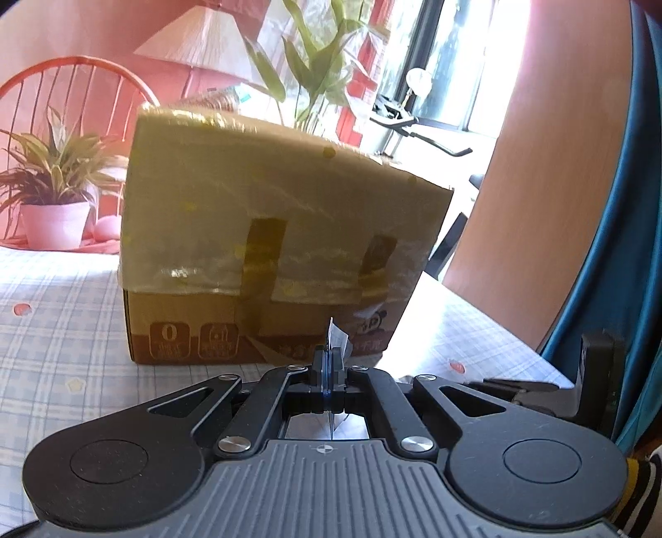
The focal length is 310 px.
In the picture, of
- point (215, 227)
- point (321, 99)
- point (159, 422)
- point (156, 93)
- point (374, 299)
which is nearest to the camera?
point (159, 422)

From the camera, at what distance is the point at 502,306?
0.596 meters

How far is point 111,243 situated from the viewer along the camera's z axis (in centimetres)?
47.6

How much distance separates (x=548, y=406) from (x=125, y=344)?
0.390 m

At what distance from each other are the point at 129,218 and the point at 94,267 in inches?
10.08

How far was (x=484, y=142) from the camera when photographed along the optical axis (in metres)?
1.268

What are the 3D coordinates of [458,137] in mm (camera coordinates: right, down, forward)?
(678, -735, 1368)

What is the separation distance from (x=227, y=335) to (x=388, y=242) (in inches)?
6.73

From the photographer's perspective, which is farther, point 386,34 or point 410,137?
point 410,137

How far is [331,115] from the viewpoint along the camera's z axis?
670 mm

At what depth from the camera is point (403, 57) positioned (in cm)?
167.5

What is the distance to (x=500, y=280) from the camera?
1.967 feet

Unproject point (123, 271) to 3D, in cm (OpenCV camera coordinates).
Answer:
(-15.1, -0.7, 19.6)

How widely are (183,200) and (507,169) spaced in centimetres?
66.2

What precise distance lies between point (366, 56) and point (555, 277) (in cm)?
68.0

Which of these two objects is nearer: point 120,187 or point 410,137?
point 120,187

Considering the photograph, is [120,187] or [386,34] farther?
[386,34]

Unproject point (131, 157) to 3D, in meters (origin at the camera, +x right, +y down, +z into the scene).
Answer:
(-0.127, -0.080, 0.161)

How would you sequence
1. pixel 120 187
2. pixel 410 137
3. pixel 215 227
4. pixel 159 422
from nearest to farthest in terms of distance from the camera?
pixel 159 422 → pixel 215 227 → pixel 120 187 → pixel 410 137

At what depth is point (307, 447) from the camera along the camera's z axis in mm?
60

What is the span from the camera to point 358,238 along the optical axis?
0.268 m

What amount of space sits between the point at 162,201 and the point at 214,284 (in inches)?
3.04

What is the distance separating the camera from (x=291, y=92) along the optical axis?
0.573 metres
